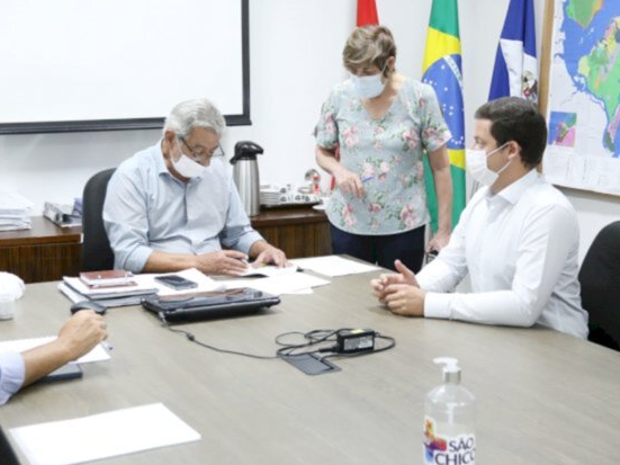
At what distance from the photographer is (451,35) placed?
4.95 metres

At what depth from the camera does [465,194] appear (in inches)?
198

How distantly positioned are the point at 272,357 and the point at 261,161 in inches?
107

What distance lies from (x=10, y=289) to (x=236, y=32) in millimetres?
2335

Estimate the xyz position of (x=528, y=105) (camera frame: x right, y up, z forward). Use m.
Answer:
(0.64, 0.37, 2.64)

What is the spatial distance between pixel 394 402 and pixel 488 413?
196 mm

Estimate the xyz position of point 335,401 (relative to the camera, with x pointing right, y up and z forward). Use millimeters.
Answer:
(54, -351, 1916)

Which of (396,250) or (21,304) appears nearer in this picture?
(21,304)

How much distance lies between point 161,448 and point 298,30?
3500 mm

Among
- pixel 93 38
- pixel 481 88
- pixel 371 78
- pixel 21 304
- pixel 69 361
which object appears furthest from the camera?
pixel 481 88

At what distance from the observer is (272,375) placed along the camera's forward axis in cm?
208

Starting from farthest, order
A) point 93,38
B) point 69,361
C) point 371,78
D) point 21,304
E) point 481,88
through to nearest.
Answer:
point 481,88, point 93,38, point 371,78, point 21,304, point 69,361

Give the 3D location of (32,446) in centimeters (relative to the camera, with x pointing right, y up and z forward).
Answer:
(-50, -39, 169)

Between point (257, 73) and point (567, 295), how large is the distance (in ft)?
8.56

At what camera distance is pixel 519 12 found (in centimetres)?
471

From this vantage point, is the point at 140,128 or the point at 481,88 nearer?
the point at 140,128

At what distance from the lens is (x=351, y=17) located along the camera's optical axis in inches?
196

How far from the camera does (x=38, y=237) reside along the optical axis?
3755 mm

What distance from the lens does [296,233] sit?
4.34 meters

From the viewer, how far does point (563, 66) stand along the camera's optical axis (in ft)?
15.1

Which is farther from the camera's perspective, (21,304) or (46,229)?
(46,229)

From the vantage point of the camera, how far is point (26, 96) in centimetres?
416

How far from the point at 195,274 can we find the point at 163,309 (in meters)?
0.52
